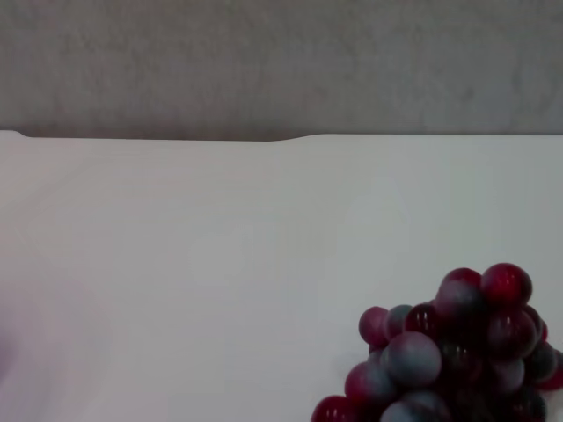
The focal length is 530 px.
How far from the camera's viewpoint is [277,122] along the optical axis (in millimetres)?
601

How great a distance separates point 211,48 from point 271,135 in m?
0.114

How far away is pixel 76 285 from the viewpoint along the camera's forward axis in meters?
0.404

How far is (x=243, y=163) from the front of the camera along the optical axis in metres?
0.563

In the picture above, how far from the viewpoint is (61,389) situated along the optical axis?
32.0 centimetres

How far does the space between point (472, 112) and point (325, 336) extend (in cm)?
32.7

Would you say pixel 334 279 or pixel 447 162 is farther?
pixel 447 162

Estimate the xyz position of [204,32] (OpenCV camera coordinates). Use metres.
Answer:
(-0.087, -0.189, 0.560)

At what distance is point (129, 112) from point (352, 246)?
1.138 feet

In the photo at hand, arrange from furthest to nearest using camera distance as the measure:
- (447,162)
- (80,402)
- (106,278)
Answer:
(447,162)
(106,278)
(80,402)

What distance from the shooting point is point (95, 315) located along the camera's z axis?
0.374 meters

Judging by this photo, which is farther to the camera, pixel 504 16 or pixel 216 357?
pixel 504 16

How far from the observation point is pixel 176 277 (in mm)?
403

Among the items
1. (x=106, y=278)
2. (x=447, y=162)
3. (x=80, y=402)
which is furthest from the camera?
(x=447, y=162)

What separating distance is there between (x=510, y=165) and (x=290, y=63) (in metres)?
0.243

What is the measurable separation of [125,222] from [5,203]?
0.139 metres

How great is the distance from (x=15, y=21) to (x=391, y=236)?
48.3 centimetres

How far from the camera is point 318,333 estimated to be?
1.128ft

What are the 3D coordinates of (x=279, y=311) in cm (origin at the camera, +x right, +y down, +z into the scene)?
(-0.6, 6.8, 36.3)

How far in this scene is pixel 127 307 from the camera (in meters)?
0.378

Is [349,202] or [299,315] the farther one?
[349,202]

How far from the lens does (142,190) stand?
1.730 feet

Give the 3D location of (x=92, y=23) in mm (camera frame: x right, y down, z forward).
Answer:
(-210, -204, 581)
